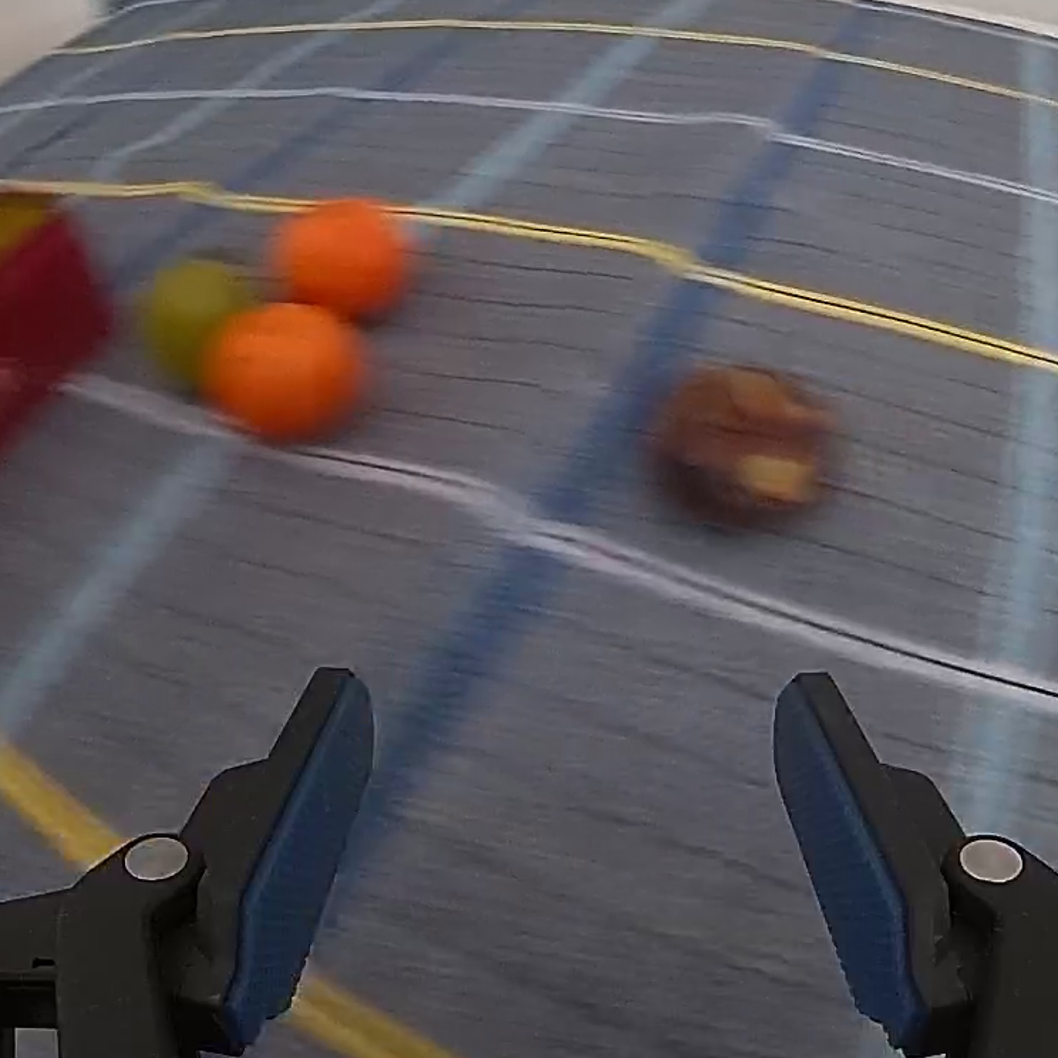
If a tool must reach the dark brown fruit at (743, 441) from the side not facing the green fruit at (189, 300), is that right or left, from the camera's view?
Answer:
Right.
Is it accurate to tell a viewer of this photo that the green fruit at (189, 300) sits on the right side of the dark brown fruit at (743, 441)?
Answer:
No.
